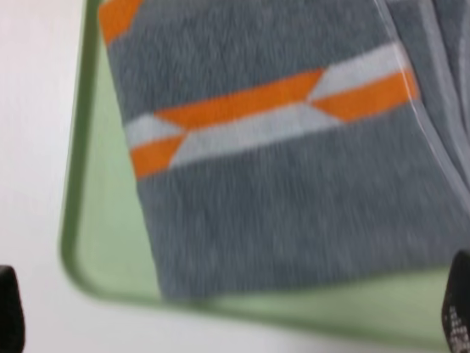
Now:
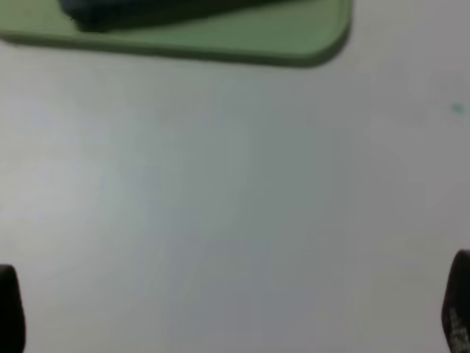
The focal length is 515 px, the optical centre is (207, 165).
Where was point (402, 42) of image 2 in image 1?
out of view
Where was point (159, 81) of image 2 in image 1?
out of view
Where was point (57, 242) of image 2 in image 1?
out of view
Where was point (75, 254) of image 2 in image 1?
out of view
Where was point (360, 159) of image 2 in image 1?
out of view
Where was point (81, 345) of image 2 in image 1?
out of view
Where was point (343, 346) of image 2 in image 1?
out of view
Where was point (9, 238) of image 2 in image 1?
out of view
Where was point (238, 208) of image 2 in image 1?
out of view
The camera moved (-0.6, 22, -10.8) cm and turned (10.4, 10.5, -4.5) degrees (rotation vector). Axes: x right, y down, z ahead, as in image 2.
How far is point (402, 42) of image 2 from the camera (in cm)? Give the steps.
Match in image 1: out of view, so can't triangulate
Depth ≈ 33.5 cm
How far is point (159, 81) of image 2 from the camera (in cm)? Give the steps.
Match in image 1: out of view, so can't triangulate
Depth ≈ 33.4 cm
